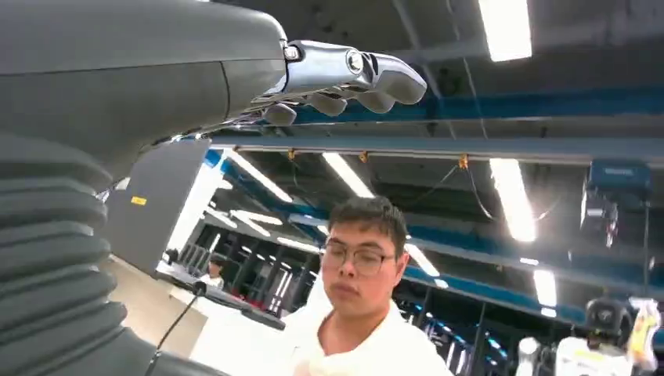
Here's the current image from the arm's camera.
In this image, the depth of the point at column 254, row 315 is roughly 53.5 centimeters.
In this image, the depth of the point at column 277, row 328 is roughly 55.3 centimeters.
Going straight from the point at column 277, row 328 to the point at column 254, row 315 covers 4.7 centimeters.
